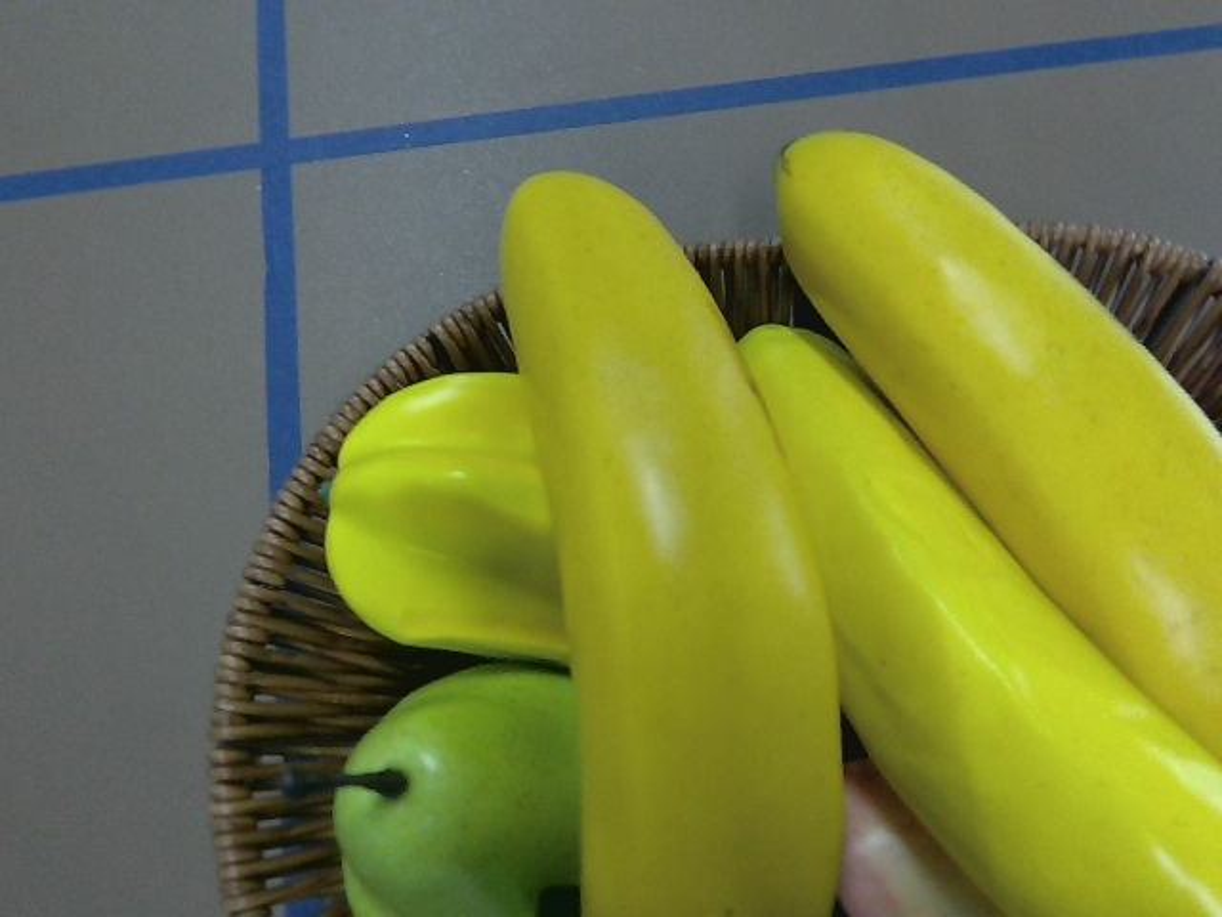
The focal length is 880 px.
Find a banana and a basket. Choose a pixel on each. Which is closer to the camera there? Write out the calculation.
Banana: at (697, 625), depth ≈ 12.1 cm
Basket: at (308, 677), depth ≈ 21.6 cm
Depths: 12.1 < 21.6
Closer to the camera: banana
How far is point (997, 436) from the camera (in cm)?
16.2
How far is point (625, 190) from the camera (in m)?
0.290
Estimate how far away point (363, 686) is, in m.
0.225
